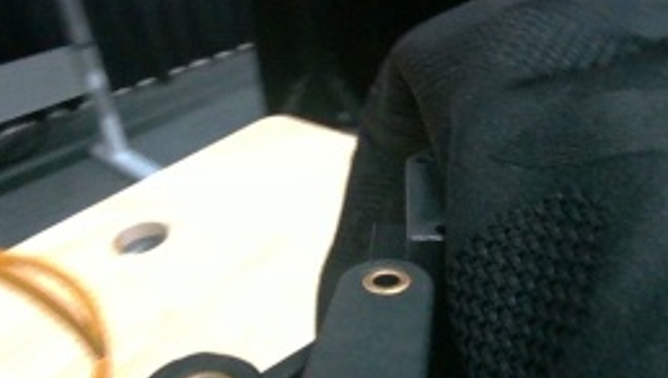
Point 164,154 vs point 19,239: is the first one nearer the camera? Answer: No
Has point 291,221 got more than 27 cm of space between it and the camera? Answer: Yes
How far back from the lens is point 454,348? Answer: 7 cm
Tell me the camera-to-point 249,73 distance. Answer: 254 cm
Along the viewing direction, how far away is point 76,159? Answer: 200 cm
